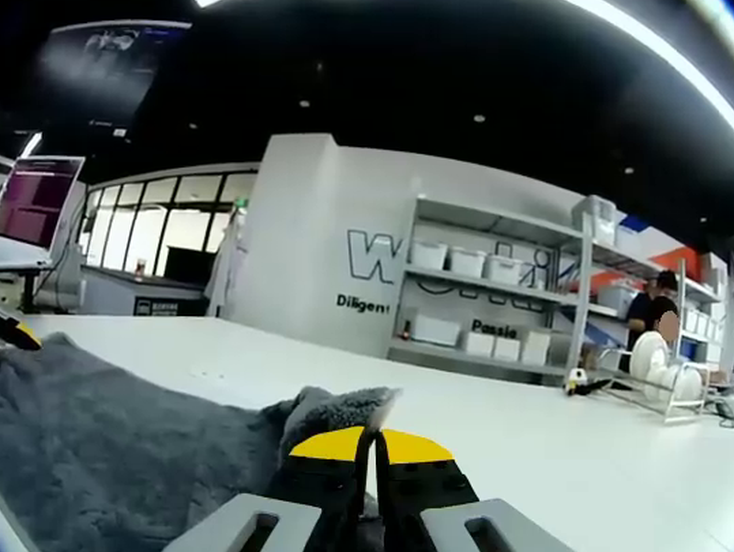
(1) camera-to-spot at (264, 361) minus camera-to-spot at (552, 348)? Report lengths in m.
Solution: -1.52
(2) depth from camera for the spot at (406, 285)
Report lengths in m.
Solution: 2.69
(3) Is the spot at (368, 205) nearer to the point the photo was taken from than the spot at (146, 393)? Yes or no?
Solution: no
